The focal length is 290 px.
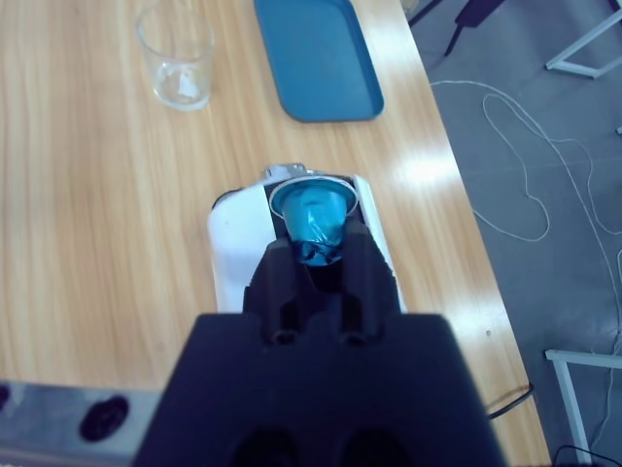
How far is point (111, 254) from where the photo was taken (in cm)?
29.4

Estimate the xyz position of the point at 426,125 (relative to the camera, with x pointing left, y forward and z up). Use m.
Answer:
(-0.182, 0.490, 0.206)

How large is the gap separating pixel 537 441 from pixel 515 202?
1.62 metres

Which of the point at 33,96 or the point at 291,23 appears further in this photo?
the point at 291,23

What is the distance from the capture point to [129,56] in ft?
1.13

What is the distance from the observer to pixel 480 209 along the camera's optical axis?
62.55 inches

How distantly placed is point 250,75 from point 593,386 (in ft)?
7.55

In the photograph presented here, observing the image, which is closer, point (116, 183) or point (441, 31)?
point (116, 183)

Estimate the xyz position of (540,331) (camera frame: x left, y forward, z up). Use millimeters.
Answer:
(-1199, 1547, -455)

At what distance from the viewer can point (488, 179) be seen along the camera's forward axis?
1.67 metres

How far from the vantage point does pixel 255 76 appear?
397mm

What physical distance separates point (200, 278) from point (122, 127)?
193 mm

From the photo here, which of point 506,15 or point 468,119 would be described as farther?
point 506,15

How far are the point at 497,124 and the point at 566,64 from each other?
1.15 metres

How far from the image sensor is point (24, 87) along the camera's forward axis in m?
0.30

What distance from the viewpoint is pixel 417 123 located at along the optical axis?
48.4 cm

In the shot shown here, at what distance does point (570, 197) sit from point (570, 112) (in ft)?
2.58

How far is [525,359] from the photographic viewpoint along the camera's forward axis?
1.46 metres

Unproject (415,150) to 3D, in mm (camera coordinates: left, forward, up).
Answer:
(-157, 469, 157)

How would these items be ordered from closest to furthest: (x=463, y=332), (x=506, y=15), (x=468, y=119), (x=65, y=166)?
(x=65, y=166)
(x=463, y=332)
(x=468, y=119)
(x=506, y=15)

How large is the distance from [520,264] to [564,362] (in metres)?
0.53

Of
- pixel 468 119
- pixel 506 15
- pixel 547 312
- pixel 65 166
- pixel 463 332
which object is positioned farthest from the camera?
pixel 506 15

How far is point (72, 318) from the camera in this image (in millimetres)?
271
